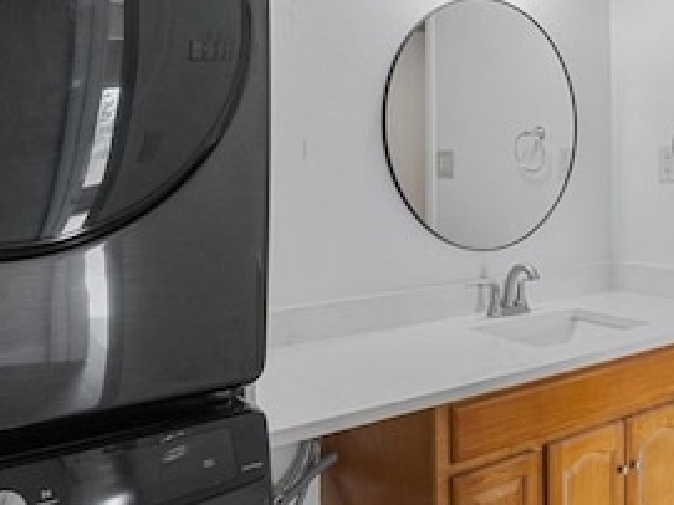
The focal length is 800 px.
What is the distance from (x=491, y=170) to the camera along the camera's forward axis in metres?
2.53

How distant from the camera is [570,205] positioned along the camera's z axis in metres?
2.74

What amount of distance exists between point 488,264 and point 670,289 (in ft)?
2.17

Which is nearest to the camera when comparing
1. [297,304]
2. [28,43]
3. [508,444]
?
[28,43]

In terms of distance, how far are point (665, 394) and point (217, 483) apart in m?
1.53

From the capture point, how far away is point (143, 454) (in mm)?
1037

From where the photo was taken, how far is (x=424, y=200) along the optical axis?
94.3 inches

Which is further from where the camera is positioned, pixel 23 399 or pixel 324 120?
pixel 324 120

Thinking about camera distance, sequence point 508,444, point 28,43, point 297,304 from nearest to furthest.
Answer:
point 28,43 → point 508,444 → point 297,304

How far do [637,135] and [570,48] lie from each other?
395 mm

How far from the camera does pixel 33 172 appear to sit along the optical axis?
0.96 meters

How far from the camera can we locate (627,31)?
107 inches

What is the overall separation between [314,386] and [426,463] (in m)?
0.30

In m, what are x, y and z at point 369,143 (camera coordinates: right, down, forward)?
(0.10, -0.32, 2.31)

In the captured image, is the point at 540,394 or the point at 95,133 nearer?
the point at 95,133

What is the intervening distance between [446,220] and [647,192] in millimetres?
810

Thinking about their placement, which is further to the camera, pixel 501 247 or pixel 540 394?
pixel 501 247

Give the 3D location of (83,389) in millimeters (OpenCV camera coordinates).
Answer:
(-284, 153, 1006)

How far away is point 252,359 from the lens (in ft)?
3.69

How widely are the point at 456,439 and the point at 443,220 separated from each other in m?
0.81

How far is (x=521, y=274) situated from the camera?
2.48m

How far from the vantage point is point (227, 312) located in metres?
1.09

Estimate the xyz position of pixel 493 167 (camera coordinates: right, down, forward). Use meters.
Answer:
(0.51, -0.27, 2.54)
